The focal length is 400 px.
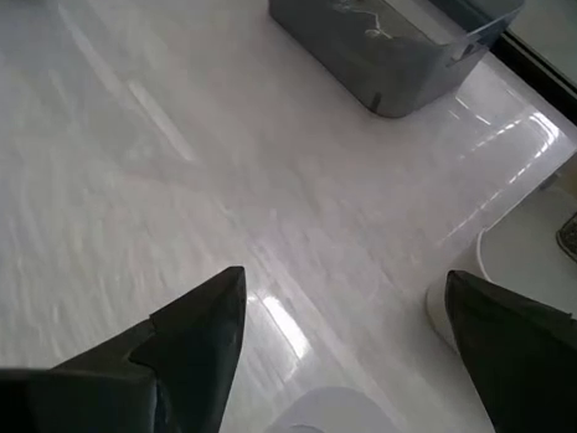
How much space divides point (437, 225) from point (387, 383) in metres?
0.12

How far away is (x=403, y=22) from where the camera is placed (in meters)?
0.41

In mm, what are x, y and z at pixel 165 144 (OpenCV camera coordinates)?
(-90, -53, 301)

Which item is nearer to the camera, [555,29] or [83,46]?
[83,46]

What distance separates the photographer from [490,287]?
0.09 m

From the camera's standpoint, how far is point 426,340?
0.25 metres

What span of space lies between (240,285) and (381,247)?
0.20m

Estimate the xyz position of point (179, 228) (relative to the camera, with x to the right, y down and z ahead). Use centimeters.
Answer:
(-7.1, 0.8, 26.9)

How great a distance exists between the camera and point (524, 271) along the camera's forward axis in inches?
11.10

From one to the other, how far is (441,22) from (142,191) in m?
0.35

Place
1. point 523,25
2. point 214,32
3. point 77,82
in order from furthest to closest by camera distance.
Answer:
point 523,25
point 214,32
point 77,82

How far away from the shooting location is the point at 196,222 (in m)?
0.27

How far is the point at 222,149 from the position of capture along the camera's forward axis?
12.02 inches

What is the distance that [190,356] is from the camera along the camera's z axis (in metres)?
0.07

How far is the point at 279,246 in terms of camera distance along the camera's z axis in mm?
272

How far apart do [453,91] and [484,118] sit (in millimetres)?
39

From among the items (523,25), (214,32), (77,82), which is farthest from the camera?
(523,25)

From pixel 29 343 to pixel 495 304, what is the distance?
0.24m

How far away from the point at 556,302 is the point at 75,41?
425mm

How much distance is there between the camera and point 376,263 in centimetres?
27.4

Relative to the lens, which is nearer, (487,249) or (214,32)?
(487,249)

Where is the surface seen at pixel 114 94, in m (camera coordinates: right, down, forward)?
(-0.135, -0.094, 0.319)
